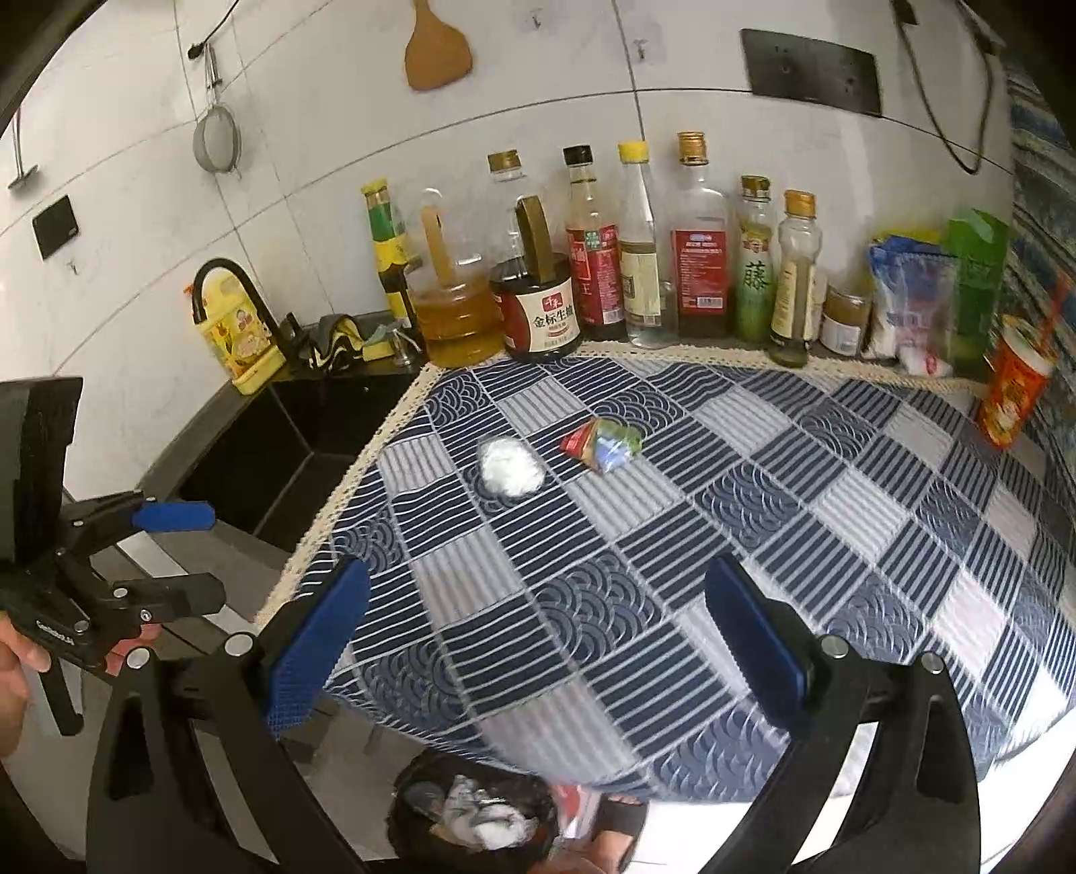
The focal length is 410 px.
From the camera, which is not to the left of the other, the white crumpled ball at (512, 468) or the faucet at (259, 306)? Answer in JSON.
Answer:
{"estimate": "the white crumpled ball"}
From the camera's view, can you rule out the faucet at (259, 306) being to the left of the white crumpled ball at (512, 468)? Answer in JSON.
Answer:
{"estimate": "no"}
